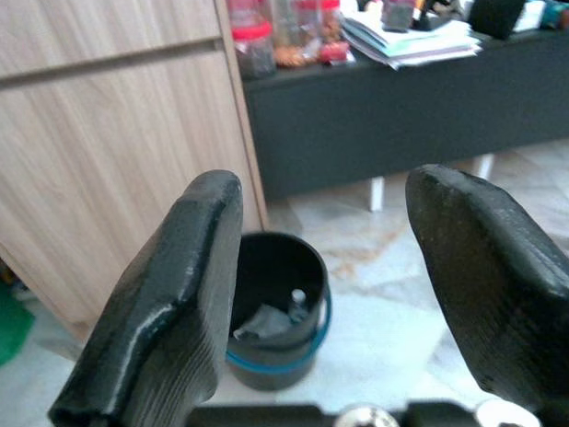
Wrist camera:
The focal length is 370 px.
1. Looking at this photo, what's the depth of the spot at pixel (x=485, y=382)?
Roughly 7.0 cm
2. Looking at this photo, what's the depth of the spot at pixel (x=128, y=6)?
Roughly 56.5 cm
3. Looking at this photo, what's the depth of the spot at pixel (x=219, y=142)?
Roughly 74.9 cm
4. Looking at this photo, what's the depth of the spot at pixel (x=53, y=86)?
Roughly 61.7 cm
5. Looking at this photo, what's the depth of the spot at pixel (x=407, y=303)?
Roughly 100.2 cm
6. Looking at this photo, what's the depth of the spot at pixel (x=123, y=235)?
Roughly 84.7 cm
